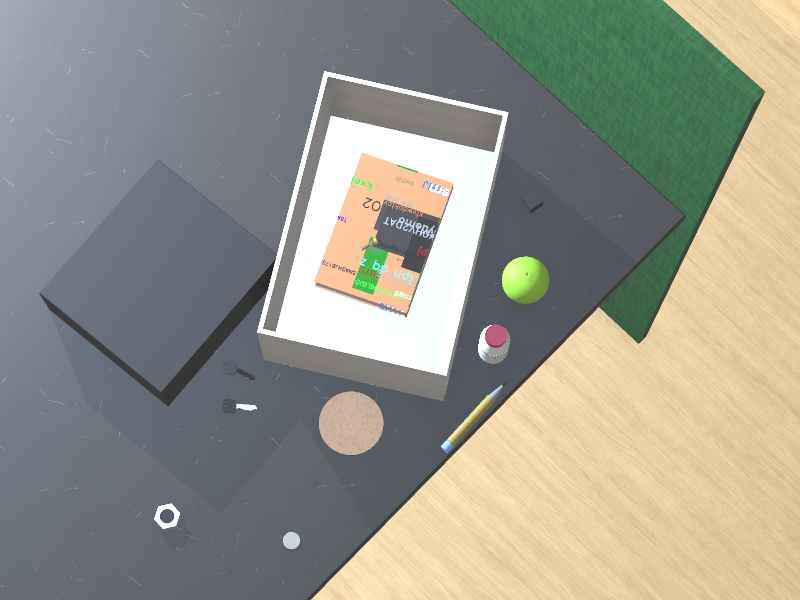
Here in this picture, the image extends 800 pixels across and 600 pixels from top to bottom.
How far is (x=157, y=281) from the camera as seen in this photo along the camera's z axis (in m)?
3.067

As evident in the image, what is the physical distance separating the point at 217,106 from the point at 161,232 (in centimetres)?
24.7

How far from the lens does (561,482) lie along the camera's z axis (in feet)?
13.093

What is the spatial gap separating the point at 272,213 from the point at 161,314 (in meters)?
0.246

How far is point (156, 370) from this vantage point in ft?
9.962

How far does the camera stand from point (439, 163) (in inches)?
126.30

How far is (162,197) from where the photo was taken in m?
3.096

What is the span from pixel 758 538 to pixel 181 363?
136.3 centimetres

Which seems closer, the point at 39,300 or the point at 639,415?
the point at 39,300

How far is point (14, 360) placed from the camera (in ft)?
10.296

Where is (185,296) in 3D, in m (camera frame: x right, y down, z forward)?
(-0.295, -0.005, 3.062)

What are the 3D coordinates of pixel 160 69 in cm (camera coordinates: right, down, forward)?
(-34.9, -33.6, 324.5)

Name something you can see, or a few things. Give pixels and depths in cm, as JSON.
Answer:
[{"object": "coaster", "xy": [351, 423], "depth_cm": 311.4}, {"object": "key", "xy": [234, 406], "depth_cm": 311.9}]

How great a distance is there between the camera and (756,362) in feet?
13.274

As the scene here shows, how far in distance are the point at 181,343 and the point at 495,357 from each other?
436 millimetres

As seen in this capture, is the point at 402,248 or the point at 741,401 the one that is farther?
the point at 741,401

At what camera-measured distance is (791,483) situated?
3.992m
